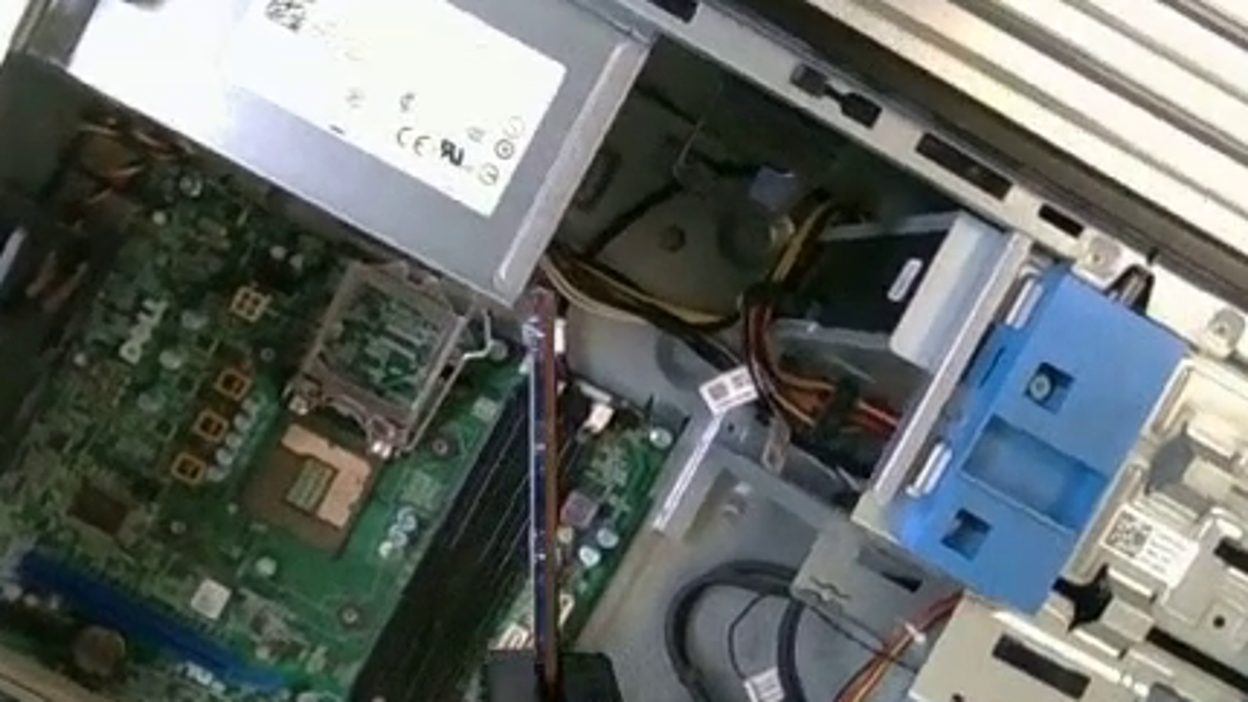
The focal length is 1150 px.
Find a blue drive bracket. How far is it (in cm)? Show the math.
Location: (1046, 424)
Edge pixels: (952, 578), (1113, 299)
Span in the image = sqrt((1113 - 952)^2 + (578 - 299)^2) = 322 px
Physical span: about 8.2 cm
Distance from the camera = focal length * physical span / span in the image = 1150 * 8.2 / 322 = 29.3 cm
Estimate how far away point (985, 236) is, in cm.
29.7
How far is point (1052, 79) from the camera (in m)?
0.450
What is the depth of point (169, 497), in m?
0.443
